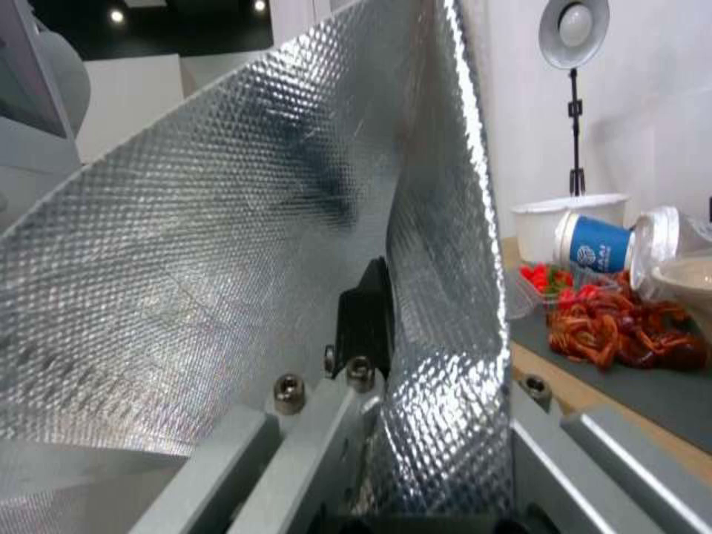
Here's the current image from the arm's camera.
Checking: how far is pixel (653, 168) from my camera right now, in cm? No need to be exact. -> Estimated at 86 centimetres.
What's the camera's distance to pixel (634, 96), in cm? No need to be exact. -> About 88 centimetres from the camera.
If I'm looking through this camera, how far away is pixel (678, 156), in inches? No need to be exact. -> That's 30 inches.
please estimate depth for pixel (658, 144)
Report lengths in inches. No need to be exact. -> I'd estimate 33 inches.
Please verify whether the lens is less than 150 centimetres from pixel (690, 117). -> Yes.
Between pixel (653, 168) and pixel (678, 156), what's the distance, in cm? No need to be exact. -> Roughly 10 centimetres in a straight line.
